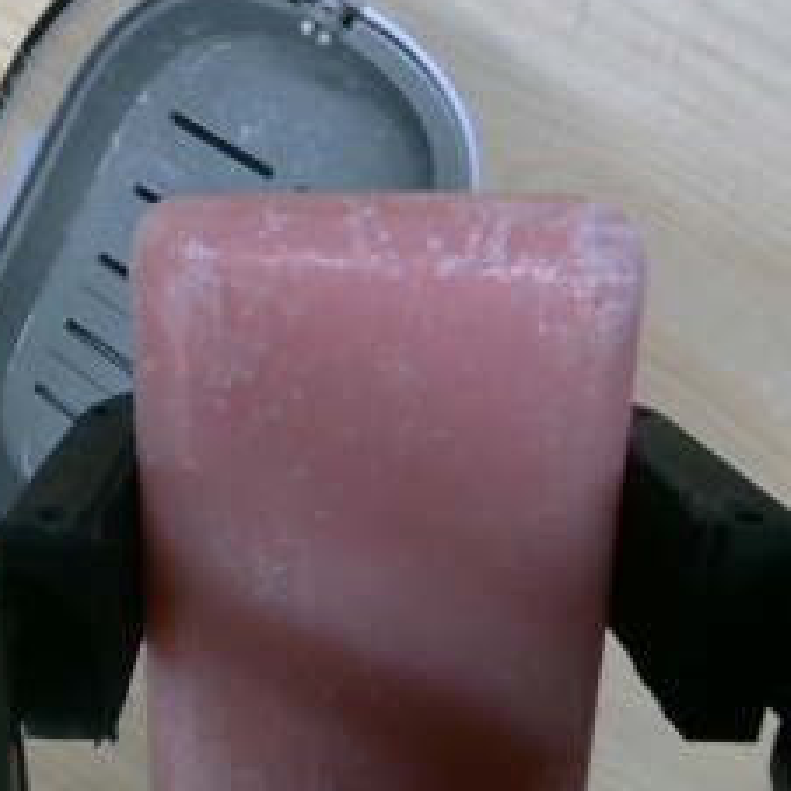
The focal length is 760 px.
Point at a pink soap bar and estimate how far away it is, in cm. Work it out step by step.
Position in the image: (386, 337)
Edge pixels: (145, 505), (617, 505)
Span in the image = 617 - 145 = 472 px
Actual span ~ 4.8 cm
Depth = focal length * actual span / span in the image = 760 * 4.8 / 472 = 7.7 cm
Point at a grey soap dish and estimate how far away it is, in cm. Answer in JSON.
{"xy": [194, 85], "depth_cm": 15.1}
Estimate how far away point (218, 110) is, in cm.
15.1
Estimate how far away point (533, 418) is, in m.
0.072
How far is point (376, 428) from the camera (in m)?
0.073
